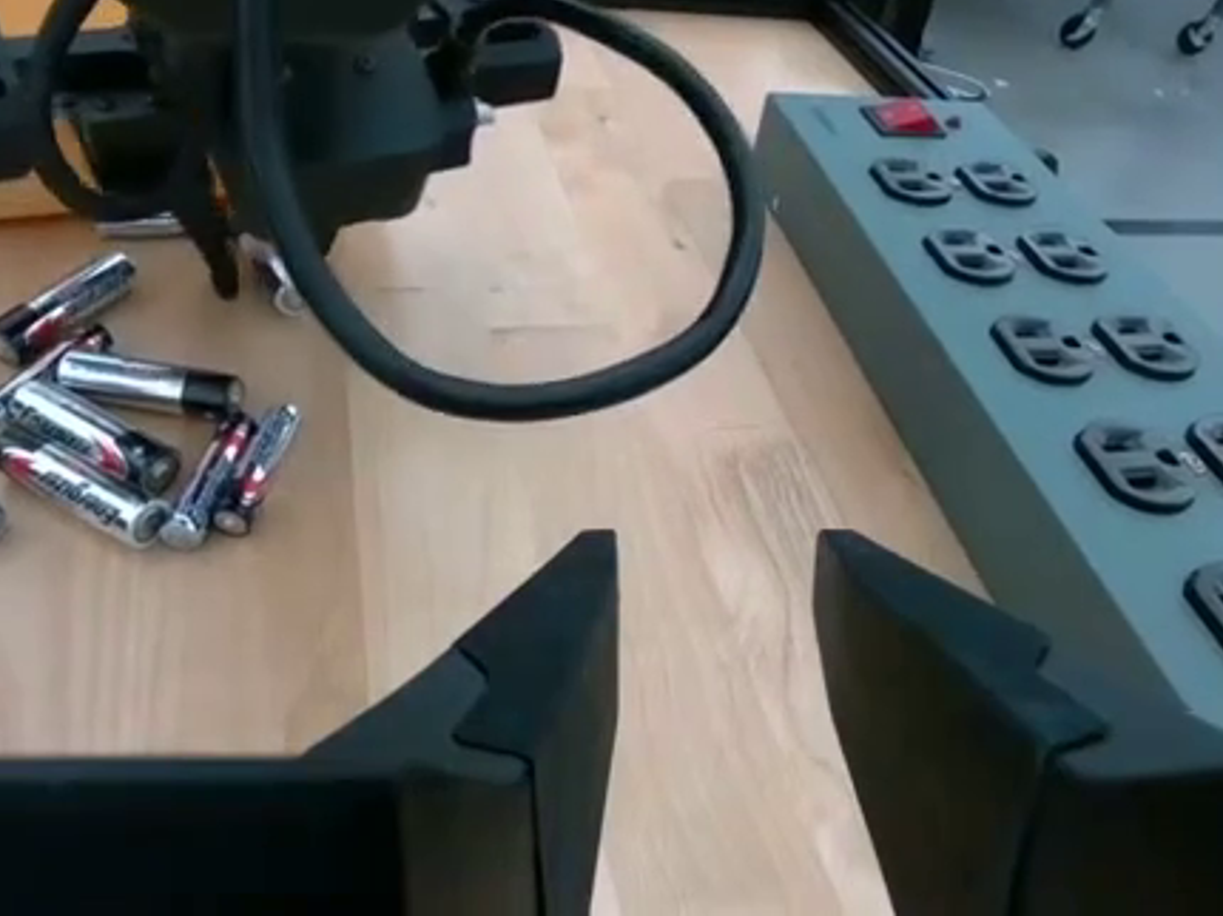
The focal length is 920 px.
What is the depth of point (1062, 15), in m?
3.411
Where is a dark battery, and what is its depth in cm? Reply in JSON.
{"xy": [118, 379], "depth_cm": 26.1}
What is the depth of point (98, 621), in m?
0.217
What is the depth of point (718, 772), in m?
0.214
